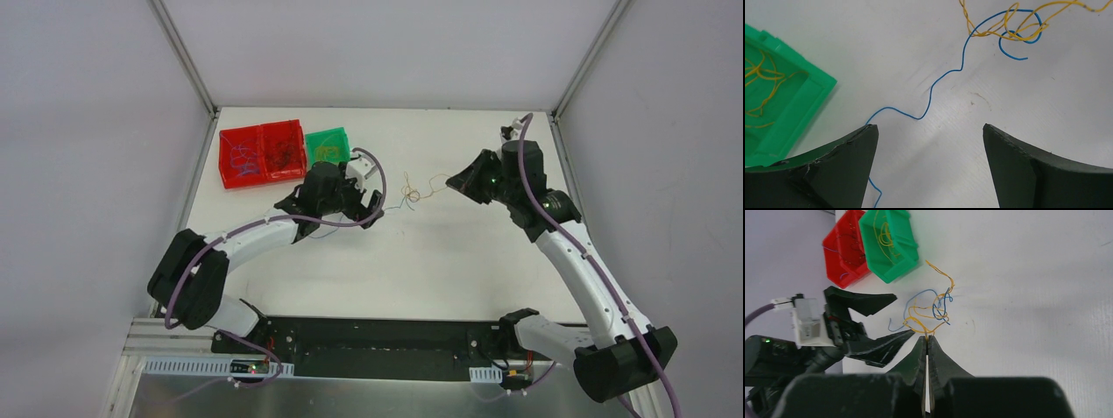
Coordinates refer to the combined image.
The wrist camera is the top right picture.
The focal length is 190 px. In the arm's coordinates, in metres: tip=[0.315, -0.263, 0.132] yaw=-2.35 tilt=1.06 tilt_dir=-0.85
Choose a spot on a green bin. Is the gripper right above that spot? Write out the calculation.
Green bin: at (792, 116)
Going straight down, the gripper lands at: (917, 134)
Gap right in the picture ≈ -0.143 m
Gap up in the picture ≈ 0.018 m
Picture right, in the arm's axes = (cos(yaw), sin(yaw)) = (cos(-2.35), sin(-2.35)) = (-0.703, -0.711)
Picture up, in the arm's axes = (-sin(yaw), cos(yaw)) = (0.711, -0.703)
Move = gap right * picture right + gap up * picture up = -0.143 * (-0.703, -0.711) + 0.018 * (0.711, -0.703) = (0.113, 0.089) m
Target = tip + move = (0.315, -0.263) + (0.113, 0.089) = (0.428, -0.174) m
Distance to move = sqrt(0.113^2 + 0.089^2) = 0.144 m
Lined up (within 0.02 m)? 0.144 >= 0.02, so no
